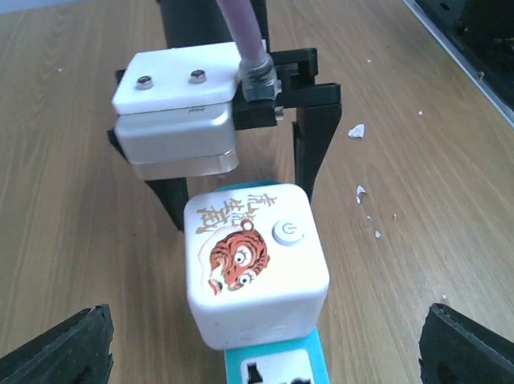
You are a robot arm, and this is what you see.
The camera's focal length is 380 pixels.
> If you slide a sheet of paper up over the printed photo from its bottom edge, which of the plug at (256, 273) or the strip at (278, 383) gets hidden first? Format: JSON
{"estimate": "the strip"}
> Treating the image as a 2D array with row 0 at the bottom, is the plug at (256, 273) in a lower-numbered row than the strip at (278, 383)? Format: JSON
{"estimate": "no"}
